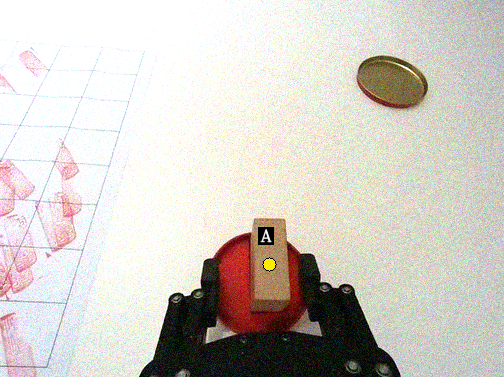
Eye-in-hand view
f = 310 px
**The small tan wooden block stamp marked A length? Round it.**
End to end, the small tan wooden block stamp marked A spans about 5 centimetres.

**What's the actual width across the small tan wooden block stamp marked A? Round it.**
Side to side, the width of the small tan wooden block stamp marked A is about 2 centimetres.

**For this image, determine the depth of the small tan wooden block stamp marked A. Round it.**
The estimated depth of the small tan wooden block stamp marked A from the camera is 16 centimetres.

